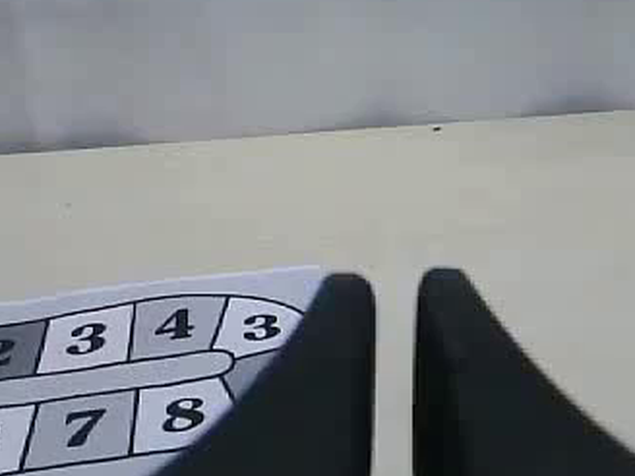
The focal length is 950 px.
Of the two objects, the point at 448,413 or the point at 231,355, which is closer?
the point at 448,413

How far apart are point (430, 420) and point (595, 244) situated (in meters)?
0.493

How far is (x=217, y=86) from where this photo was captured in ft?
2.331

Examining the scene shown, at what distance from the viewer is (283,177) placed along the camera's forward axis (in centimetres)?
66.8

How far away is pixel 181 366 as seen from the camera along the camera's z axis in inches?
19.26

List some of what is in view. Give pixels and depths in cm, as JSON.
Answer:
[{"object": "board", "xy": [37, 418], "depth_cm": 46.4}]

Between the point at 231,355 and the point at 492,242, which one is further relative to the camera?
the point at 492,242

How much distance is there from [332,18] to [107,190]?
202 millimetres

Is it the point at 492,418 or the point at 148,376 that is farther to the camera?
the point at 148,376

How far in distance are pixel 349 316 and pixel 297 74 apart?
2.037 ft

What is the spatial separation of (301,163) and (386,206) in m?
0.092

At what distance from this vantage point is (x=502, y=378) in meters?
0.090

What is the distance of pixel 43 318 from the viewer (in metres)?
0.534

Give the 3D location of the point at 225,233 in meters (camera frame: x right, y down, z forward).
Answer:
(-0.057, -0.003, 0.605)

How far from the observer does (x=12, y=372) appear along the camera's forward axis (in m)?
0.496

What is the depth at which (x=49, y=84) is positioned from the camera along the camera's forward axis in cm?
70.2

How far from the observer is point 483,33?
2.305 feet

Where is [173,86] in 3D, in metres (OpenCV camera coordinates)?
(-0.108, -0.113, 0.708)
